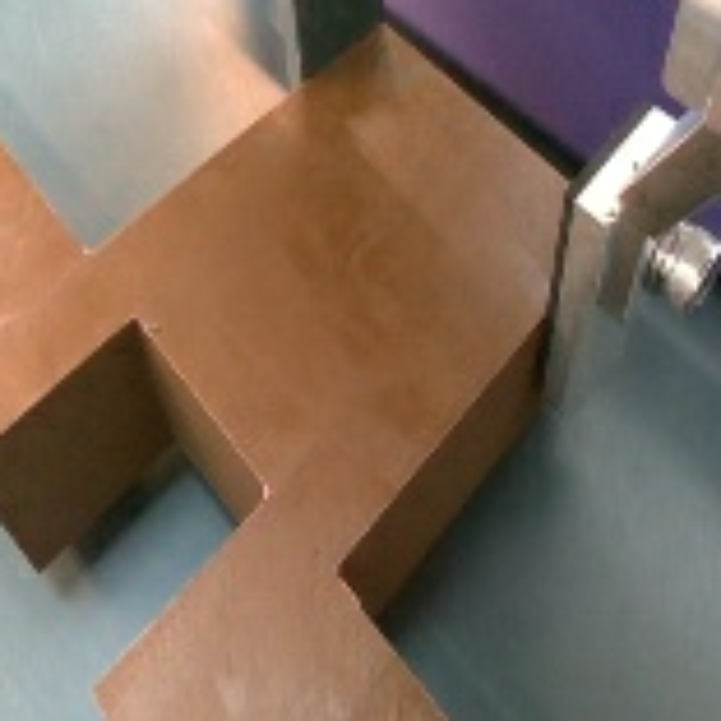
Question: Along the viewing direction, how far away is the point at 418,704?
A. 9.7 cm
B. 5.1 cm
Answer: A.

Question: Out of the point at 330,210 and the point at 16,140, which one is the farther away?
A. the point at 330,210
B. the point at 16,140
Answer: B.

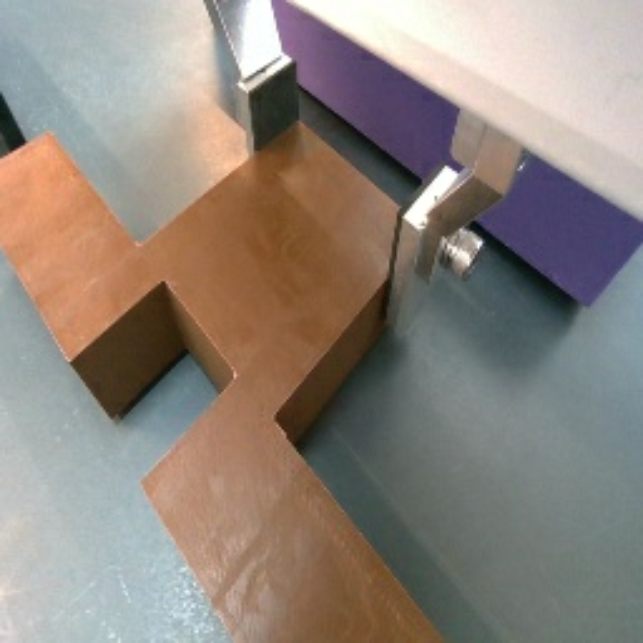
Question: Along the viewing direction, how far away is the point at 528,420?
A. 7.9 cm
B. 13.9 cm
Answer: B.

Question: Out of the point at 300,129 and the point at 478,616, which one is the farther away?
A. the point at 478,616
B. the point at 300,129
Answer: B.

